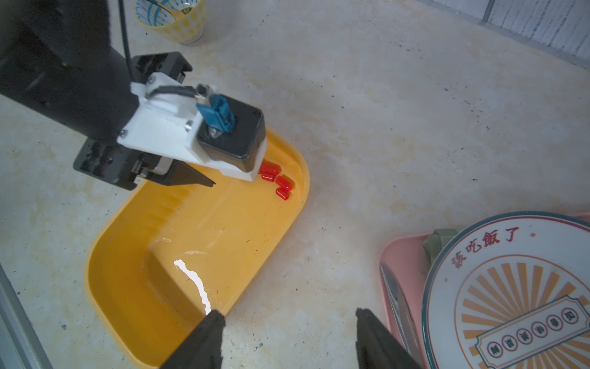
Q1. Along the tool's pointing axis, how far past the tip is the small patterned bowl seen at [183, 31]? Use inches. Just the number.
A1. 13.3

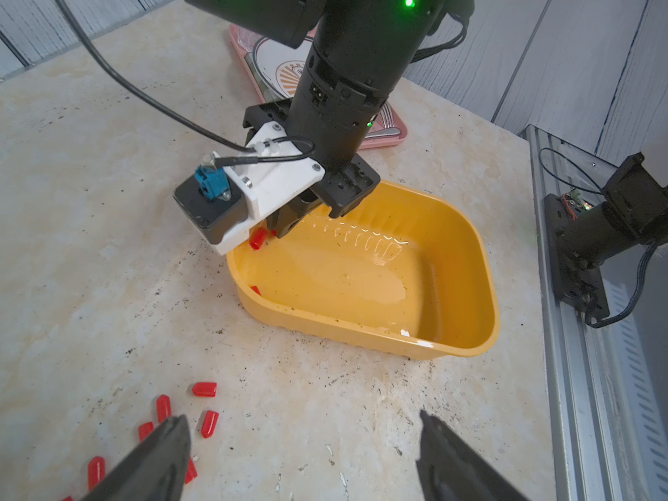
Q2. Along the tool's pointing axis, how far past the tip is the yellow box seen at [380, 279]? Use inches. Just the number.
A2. 8.1

